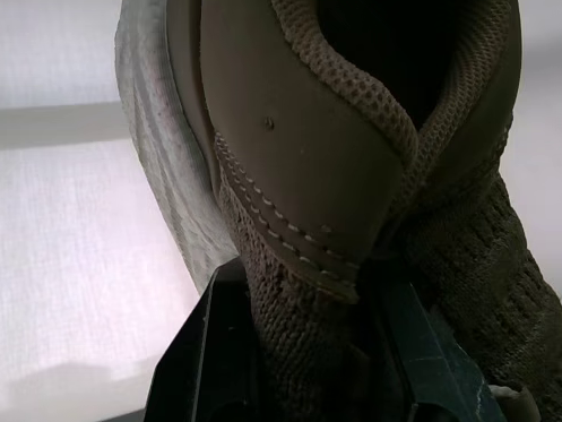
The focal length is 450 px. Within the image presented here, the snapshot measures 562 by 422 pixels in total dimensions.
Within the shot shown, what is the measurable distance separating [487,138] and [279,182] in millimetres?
40

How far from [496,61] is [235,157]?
0.148 feet

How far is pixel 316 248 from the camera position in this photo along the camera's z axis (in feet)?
0.201

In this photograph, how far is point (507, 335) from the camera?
9.1 centimetres

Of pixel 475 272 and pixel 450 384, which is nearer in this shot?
pixel 450 384

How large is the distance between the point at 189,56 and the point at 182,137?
0.021 m

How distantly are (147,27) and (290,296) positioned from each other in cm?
7.7

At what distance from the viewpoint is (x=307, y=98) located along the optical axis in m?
0.060

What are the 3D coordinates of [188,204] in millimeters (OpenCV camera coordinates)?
(-22, -2, 104)

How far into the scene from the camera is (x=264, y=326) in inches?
2.57

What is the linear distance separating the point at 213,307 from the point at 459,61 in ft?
0.185

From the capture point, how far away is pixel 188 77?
0.086m

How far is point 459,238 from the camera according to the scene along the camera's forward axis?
0.292 feet

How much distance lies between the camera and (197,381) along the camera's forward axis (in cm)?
5.9

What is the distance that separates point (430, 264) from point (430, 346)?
0.025 metres

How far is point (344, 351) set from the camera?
0.220 ft

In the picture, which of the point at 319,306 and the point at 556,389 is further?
the point at 556,389

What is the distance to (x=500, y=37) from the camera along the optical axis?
7.4cm

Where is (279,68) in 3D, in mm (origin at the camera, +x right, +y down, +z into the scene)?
(0, -20, 62)

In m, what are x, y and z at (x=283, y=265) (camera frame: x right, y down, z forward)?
(0.000, 0.008, 0.063)

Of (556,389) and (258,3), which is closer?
(258,3)
